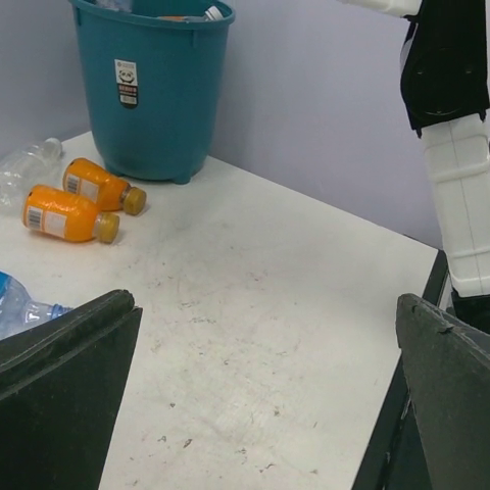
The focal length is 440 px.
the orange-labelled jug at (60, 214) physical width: 6.2 cm
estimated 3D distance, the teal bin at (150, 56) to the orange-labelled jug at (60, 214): 24.5 cm
